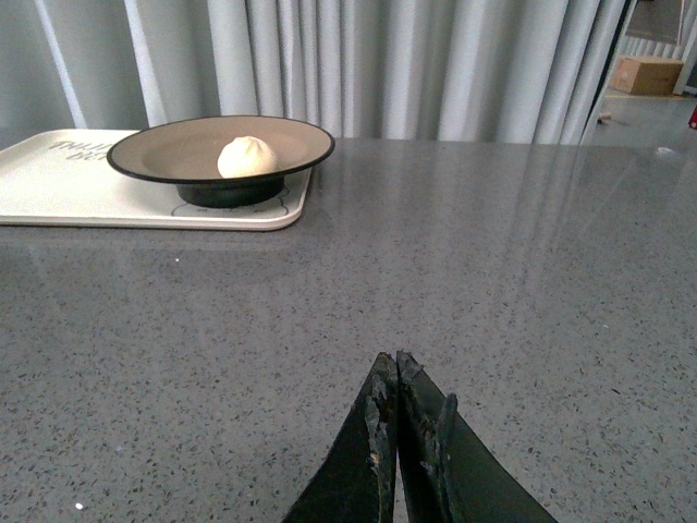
depth from camera for pixel 217,420

22.3 centimetres

depth from camera for pixel 541,394

24.2 centimetres

depth from camera for pixel 74,434

21.4 centimetres

depth from camera for pixel 88,72

62.0 centimetres

depth from camera for pixel 62,293

31.4 centimetres

depth from camera for pixel 38,404

22.9 centimetres

